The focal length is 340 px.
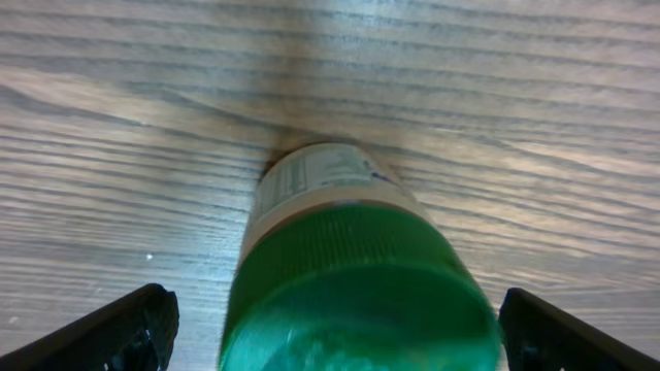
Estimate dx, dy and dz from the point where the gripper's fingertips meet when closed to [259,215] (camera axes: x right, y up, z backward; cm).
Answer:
(-2.1, 2.5, -0.6)

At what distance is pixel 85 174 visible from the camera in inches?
5.32

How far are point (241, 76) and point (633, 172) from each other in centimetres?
18.6

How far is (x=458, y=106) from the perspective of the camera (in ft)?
0.457

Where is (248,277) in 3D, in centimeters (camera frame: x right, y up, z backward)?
(-1.9, -2.1, -7.5)

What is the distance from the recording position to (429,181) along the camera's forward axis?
15.2cm

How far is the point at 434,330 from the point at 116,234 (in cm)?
14.0

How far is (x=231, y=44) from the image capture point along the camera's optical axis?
122 millimetres

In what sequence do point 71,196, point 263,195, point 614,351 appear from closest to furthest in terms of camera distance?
point 614,351 < point 263,195 < point 71,196

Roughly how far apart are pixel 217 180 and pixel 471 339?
0.363ft

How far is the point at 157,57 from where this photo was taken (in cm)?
12.1

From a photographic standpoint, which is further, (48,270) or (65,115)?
(48,270)

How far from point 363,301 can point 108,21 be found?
0.413 ft

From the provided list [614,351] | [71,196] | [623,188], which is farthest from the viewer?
[623,188]

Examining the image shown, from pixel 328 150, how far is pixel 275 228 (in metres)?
0.051

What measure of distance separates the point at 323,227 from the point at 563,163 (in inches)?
5.36

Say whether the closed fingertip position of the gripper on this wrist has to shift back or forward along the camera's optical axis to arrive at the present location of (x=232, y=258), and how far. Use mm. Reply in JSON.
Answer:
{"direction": "forward", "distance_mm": 62}

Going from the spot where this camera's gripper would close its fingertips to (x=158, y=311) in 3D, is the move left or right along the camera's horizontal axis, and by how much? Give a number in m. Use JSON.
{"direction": "left", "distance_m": 0.046}

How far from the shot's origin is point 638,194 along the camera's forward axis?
0.165m

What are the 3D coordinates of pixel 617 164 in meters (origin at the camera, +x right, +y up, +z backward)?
(0.136, 0.010, -0.158)

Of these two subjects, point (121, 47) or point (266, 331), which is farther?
point (121, 47)

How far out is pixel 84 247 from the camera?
148 mm

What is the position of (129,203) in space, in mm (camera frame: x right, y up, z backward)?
(-86, -7, -142)

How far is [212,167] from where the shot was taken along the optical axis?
139 mm

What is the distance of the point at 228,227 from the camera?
0.151 m

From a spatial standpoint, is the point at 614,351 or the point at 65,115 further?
the point at 65,115

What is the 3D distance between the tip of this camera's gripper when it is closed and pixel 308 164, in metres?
0.047
